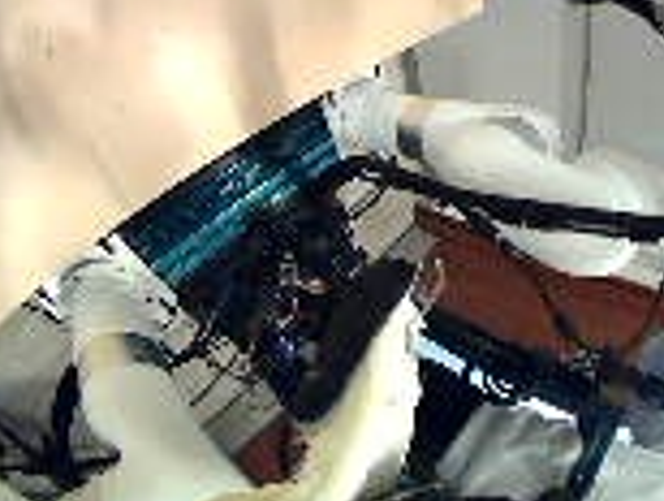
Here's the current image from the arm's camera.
Which is nearer to the camera, would you say: point (265,41) or point (584,53)?
Pretty sure it's point (265,41).

Estimate the camera's range to point (157,36). [centimeters]
Roughly 26.0 cm from the viewpoint.

Estimate how far from the lens point (148,274) is. [centimeters]
Point (148,274) sits about 41.0 cm away.

